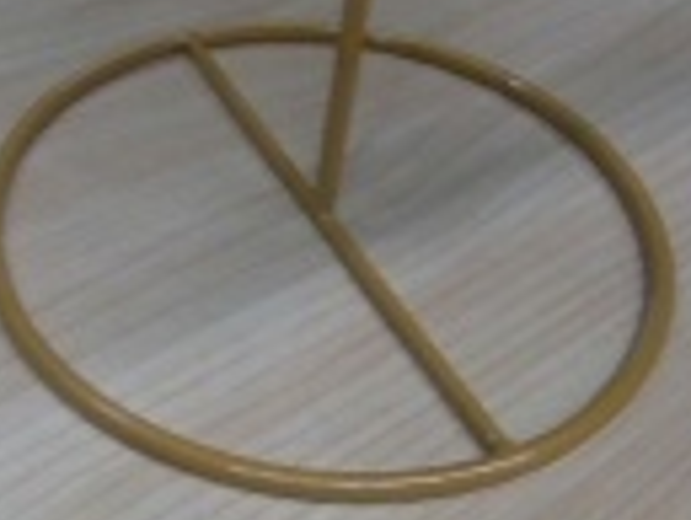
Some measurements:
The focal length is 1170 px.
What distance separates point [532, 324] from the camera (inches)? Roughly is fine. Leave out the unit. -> 10
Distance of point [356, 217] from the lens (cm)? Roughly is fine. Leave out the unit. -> 28
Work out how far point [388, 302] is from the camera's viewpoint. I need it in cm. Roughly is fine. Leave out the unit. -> 26
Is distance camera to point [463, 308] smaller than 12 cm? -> no
